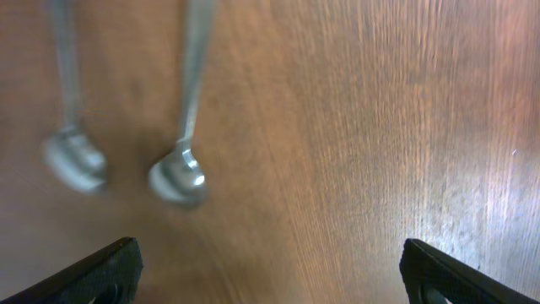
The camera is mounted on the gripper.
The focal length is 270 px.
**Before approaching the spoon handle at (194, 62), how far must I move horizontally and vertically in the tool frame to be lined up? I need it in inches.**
Left: 1.8 in, up: 2.0 in

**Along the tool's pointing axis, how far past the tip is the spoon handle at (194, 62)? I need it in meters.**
0.107 m

